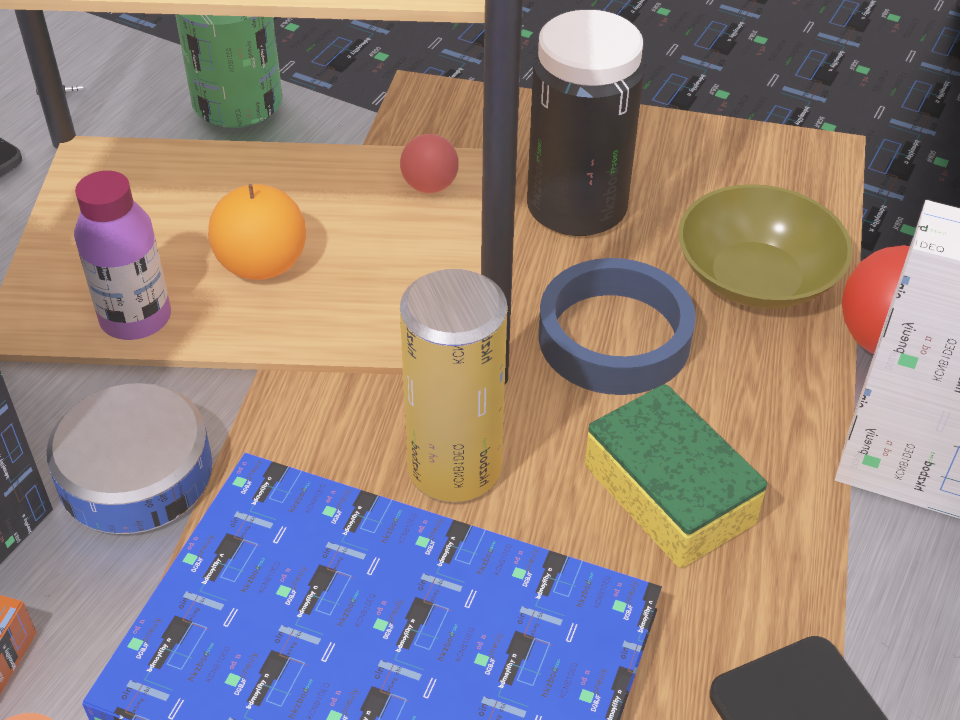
Seen from the camera, which is farther off, the spot at pixel x=84, y=707 or the jar at x=584, y=121? Answer in a sentence. -> The jar at x=584, y=121 is further away.
Find the depth of the spot at pixel x=457, y=500. Tell me briefly. -> Close to 72 cm.
Estimate the distance from the camera to the bottle at x=120, y=258. Tell me briefly. -> Close to 75 cm.
distance from camera to the sponge at x=674, y=474? Tell me briefly. -> Somewhere near 70 cm.
How far back from the lens is the spot at pixel x=620, y=21? Answer in a sentence. -> It's roughly 81 cm from the lens.
Say the depth of the spot at pixel x=134, y=687. Answer in a sentence. -> The depth is 62 cm.
